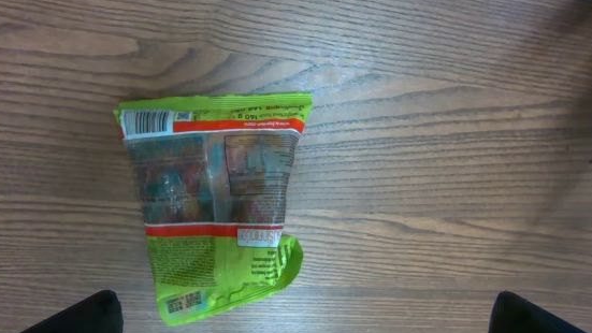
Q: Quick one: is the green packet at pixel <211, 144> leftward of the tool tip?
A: yes
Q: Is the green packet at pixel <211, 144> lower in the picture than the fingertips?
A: no
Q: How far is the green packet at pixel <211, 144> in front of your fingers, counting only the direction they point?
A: 16.2 centimeters
